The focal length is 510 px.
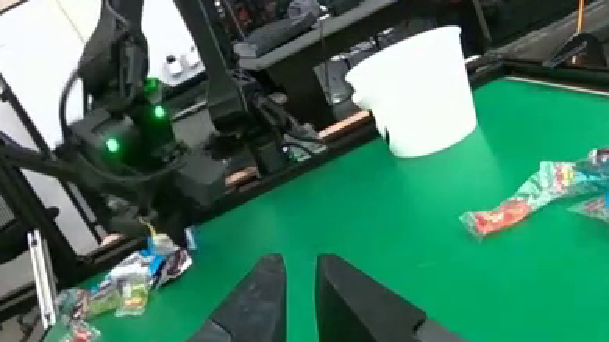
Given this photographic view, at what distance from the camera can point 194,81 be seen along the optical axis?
3.397 meters

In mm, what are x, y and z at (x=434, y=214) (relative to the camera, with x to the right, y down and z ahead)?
(124, 42, 501)

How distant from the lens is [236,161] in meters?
0.849

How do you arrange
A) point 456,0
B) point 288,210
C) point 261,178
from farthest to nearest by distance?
point 456,0 > point 261,178 > point 288,210

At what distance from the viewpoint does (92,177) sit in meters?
0.520

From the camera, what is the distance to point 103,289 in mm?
644

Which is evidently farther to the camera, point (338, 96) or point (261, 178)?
point (338, 96)

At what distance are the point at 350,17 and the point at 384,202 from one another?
2.198ft

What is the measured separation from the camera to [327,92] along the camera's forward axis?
3.802 ft

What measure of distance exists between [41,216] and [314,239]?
45.7 cm

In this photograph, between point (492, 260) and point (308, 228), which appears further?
point (308, 228)

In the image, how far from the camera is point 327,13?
1287 mm

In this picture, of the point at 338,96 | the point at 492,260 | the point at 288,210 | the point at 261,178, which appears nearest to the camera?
the point at 492,260

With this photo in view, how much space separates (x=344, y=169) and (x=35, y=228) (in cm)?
47.7

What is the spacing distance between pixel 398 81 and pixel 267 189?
0.267 metres

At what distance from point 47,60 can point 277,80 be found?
2746 millimetres

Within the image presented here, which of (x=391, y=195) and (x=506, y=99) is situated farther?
(x=506, y=99)

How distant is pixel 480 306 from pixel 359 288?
0.994 feet

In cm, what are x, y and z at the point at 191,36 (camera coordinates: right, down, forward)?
(-15.9, -18.8, 70.5)

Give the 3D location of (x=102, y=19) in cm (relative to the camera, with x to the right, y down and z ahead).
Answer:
(-22.8, -17.1, 55.8)

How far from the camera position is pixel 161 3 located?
10.726 feet

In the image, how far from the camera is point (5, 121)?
3.305m

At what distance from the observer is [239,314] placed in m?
0.074
